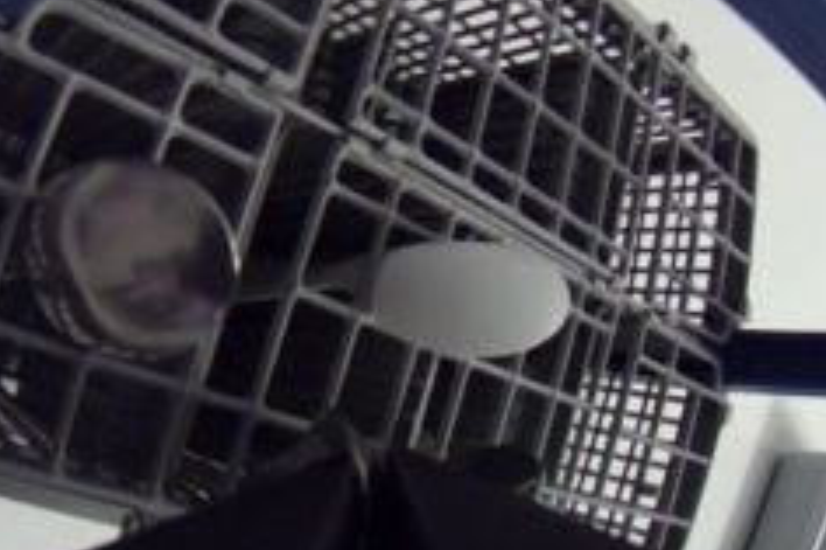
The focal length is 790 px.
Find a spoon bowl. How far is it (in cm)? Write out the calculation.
Position in the image: (463, 296)
Edges: (369, 303), (572, 303)
Size in pixels = 572 - 369 = 203 px
Physical size: about 3.5 cm
Distance = focal length * physical size / size in pixels = 790 * 3.5 / 203 = 13.6 cm
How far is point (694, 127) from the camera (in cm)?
21.7
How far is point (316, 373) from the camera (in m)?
0.139
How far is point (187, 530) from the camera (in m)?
0.068
